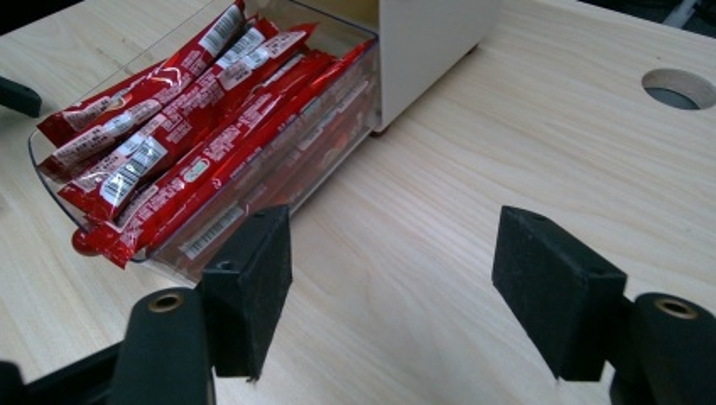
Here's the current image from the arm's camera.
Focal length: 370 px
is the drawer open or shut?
open
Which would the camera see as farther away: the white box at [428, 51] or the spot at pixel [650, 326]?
the white box at [428, 51]
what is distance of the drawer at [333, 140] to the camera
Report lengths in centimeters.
21.0 cm
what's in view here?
A clear drawer of red packets sticking out of a white unit, on a pale wooden desk with a round hole in it, with black gripper jaws in front.
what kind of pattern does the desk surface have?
pale wood grain
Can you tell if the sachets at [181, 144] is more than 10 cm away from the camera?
yes
